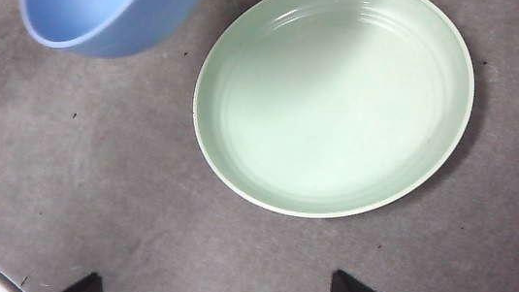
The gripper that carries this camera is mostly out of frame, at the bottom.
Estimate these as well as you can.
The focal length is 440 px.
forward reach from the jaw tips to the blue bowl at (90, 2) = 25.4 cm.
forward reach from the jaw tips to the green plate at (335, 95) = 24.2 cm.
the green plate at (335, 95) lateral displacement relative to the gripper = Right by 9.3 cm.
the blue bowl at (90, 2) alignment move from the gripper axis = Left by 9.5 cm, up by 7.8 cm.
